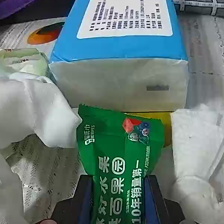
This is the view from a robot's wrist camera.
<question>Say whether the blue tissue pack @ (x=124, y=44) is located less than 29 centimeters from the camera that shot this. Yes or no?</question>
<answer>yes</answer>
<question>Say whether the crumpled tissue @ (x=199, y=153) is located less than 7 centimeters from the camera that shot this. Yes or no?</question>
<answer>no</answer>
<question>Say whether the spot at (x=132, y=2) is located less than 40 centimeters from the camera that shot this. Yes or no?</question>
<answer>yes</answer>
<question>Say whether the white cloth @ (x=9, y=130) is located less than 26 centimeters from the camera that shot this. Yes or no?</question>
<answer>yes</answer>
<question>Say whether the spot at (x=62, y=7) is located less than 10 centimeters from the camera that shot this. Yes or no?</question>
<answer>no</answer>
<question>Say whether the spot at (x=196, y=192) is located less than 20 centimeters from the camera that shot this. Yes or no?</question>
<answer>yes</answer>
